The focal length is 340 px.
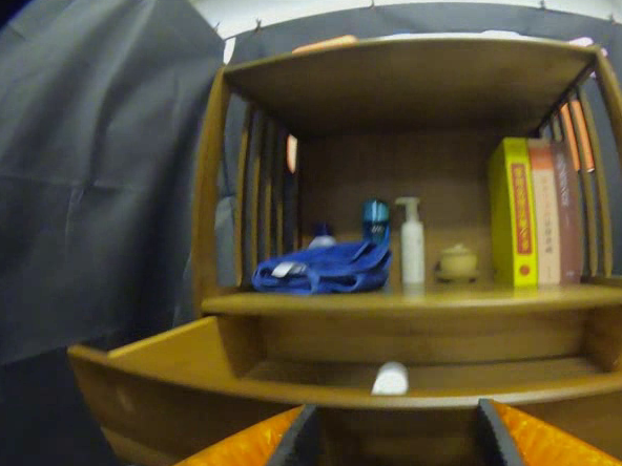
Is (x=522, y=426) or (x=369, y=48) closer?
(x=522, y=426)

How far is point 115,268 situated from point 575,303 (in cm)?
100.3

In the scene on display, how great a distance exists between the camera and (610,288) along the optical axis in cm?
31.7

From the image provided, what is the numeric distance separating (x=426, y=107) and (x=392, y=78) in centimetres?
13.7

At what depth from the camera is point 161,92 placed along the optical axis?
113.0 cm

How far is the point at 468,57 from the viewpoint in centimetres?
42.6

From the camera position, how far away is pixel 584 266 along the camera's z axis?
16.55 inches

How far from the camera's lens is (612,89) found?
0.294 metres

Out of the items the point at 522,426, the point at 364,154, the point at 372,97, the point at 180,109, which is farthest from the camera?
the point at 180,109

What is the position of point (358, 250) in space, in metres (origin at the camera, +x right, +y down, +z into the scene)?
(0.075, 0.031, 0.542)

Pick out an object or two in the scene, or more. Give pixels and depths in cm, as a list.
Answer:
- small tan jar [456,262]: 59.3 cm
- blue bottle [375,219]: 67.5 cm
- top shelf [409,78]: 51.4 cm
- countertop [424,300]: 37.6 cm
- white pump bottle [411,242]: 66.5 cm
- blue cloth [325,267]: 50.8 cm

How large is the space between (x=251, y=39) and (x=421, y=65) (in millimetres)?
1787

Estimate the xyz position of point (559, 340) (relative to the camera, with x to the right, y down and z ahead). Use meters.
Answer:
(0.356, 0.176, 0.382)

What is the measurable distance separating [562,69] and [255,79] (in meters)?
0.503

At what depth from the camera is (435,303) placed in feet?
1.147

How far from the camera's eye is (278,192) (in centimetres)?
70.3

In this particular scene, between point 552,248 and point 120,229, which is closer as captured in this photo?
point 552,248

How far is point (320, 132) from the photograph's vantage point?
2.528 feet
